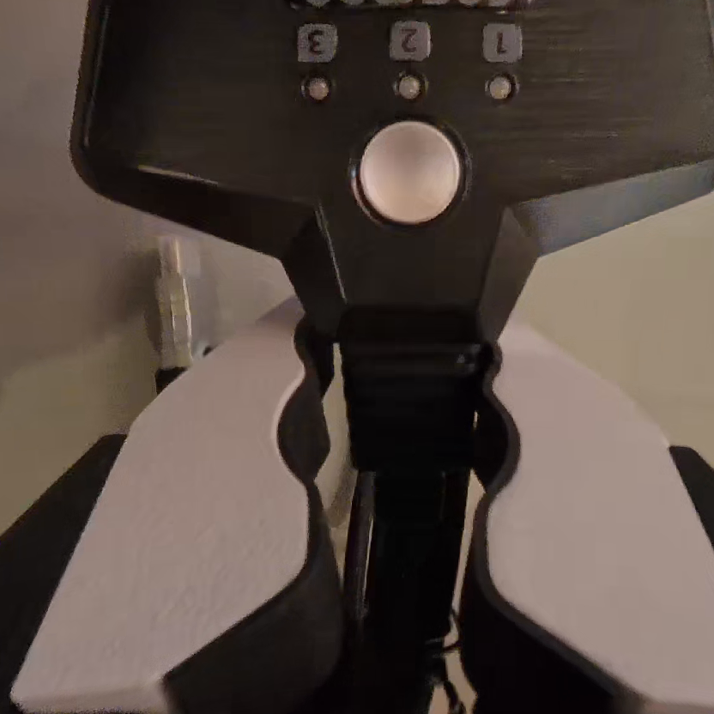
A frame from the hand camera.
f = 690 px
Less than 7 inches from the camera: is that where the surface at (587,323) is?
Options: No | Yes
No
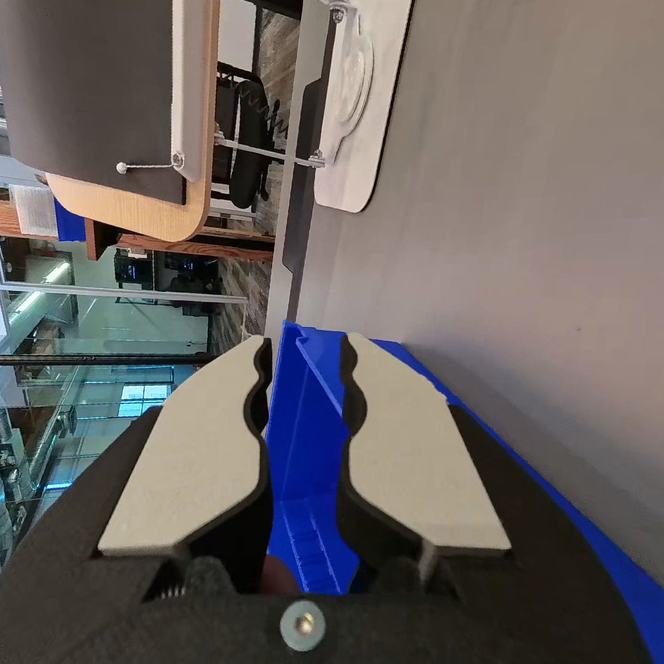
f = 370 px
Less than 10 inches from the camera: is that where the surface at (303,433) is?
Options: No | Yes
No
